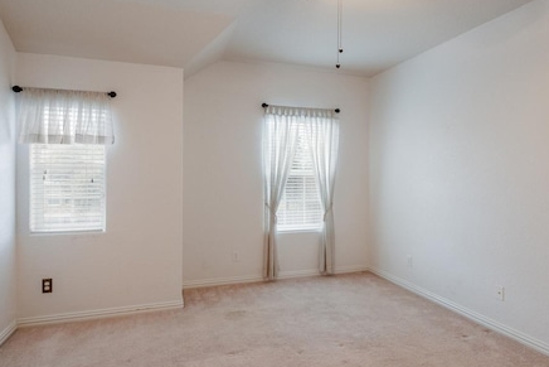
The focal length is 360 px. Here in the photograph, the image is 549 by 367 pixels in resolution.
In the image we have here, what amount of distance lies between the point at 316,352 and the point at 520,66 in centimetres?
273

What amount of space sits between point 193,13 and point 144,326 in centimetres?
266

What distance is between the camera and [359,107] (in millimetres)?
4774

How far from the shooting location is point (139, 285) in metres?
3.53

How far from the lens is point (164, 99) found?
11.7 feet

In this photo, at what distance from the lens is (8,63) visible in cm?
306

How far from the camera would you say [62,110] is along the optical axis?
3288 mm

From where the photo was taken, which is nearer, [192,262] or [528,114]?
[528,114]

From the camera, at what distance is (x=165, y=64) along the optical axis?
352 centimetres

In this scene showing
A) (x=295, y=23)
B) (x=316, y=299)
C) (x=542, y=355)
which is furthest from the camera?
(x=316, y=299)

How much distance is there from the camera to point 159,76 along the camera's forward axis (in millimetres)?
3542

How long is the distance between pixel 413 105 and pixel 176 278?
10.3 feet

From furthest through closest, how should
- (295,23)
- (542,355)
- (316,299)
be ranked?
(316,299) → (295,23) → (542,355)

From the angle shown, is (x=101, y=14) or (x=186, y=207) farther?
(x=186, y=207)

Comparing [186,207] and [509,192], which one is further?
[186,207]

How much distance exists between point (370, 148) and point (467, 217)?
1.81 m

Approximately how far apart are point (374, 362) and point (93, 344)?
2127 mm

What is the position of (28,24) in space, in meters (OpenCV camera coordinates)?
(-1.90, -1.23, 2.88)

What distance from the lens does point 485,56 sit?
305 centimetres

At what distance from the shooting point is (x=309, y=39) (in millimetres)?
3533

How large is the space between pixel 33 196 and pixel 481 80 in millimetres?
4096

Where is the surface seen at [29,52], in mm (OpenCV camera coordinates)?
(-2111, -1133, 3222)

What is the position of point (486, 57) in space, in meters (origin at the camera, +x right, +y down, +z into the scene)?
(1.86, -1.10, 3.03)
